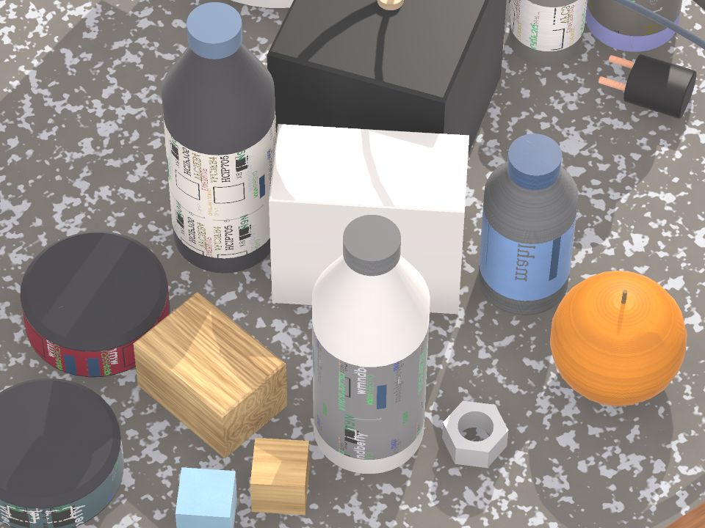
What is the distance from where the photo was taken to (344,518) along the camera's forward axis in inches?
58.80

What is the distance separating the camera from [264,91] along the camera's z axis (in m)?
1.49

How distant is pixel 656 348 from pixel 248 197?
24.9 cm

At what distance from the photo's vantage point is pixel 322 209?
1503 mm

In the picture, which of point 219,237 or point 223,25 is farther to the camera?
point 219,237

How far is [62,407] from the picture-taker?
58.83 inches

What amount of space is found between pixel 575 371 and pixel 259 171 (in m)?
0.21

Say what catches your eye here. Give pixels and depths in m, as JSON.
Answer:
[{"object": "cube", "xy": [280, 476], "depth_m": 1.474}]

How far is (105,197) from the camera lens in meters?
1.63

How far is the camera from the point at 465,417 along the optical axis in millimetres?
1518

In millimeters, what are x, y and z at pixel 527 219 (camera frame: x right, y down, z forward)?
(98, -25, 1507)

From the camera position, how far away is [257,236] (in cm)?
157.5

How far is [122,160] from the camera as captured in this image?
1.64 m

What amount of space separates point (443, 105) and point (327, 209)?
0.09 metres

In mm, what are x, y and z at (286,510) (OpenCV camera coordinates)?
(-37, 137, 1492)

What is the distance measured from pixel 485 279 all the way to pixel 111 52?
11.74 inches

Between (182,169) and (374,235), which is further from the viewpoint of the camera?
(182,169)
